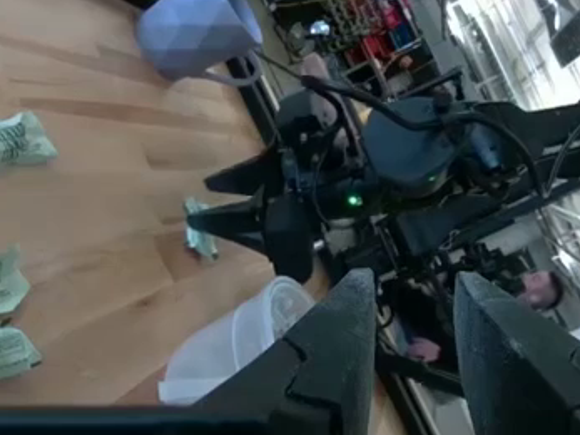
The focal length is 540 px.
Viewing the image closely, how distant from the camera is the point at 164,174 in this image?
472mm

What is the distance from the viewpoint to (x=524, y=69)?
4462 millimetres

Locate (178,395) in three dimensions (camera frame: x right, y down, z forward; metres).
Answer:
(-0.065, 0.107, 0.340)

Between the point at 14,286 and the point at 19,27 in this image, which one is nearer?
the point at 14,286

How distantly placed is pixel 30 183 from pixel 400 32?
469.8 centimetres

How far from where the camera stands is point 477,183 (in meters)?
0.412

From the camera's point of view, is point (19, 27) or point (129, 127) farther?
point (129, 127)

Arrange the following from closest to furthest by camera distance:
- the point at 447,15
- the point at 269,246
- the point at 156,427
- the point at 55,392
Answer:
the point at 156,427
the point at 55,392
the point at 269,246
the point at 447,15

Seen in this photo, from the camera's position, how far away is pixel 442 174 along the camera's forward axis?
1.189 ft

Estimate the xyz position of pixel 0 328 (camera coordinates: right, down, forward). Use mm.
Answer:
(-126, 49, 261)

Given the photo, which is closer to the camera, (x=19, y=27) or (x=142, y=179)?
(x=19, y=27)

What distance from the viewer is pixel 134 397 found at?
322 millimetres

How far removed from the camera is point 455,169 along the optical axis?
0.406 meters

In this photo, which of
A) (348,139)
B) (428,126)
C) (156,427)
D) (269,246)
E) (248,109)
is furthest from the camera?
(248,109)

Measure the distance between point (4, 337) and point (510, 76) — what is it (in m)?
4.892

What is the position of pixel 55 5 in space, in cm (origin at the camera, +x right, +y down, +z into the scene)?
(-17.6, -16.2, 43.9)

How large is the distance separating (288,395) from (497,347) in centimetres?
3.6

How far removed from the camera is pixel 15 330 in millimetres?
264

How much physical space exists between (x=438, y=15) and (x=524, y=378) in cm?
501.2

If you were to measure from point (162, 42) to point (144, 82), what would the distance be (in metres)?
0.050

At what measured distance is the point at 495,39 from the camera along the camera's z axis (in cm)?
452.4

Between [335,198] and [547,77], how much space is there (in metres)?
4.670

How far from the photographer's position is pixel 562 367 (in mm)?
65
